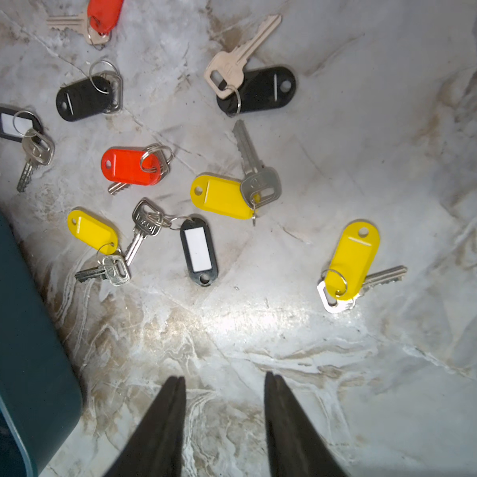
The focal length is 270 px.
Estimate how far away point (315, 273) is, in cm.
17.9
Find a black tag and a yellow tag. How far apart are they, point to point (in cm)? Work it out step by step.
Black tag: at (195, 231), depth ≈ 19.1 cm
Yellow tag: at (216, 196), depth ≈ 18.2 cm
Gap in the image plane ≈ 2.7 cm
Depth gap = 19.1 − 18.2 = 0.9 cm
Distance = √(gap in the image plane² + depth gap²) = √(2.7² + 0.9²) = 2.8 cm
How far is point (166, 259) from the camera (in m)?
0.20
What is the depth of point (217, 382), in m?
0.21
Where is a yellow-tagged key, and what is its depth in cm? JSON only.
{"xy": [89, 229], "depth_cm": 21.2}
